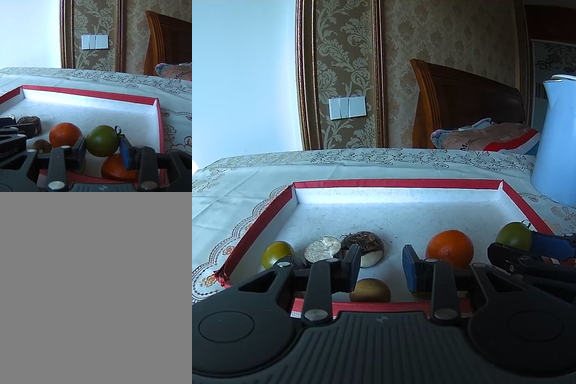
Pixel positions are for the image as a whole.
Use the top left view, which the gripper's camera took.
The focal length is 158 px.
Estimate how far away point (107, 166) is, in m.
0.140
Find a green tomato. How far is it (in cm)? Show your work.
Pixel: (102, 141)
Opposite edges: (102, 157), (104, 125)
Size in pixels = sqrt((104 - 102)**2 + (157 - 125)**2) = 32 px
Real size ~ 2.9 cm
Distance from the camera = focal length * real size / size in pixels = 158 * 2.9 / 32 = 14.3 cm
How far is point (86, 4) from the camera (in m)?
0.821
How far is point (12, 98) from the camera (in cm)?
32.6
